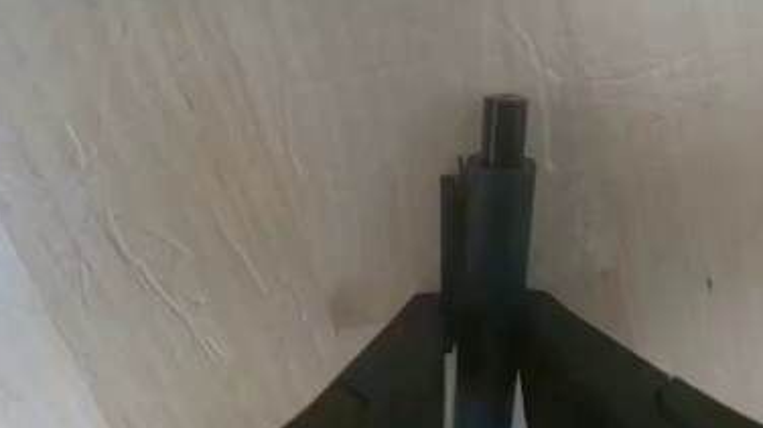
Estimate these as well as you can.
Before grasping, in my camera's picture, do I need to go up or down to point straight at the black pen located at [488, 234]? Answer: up
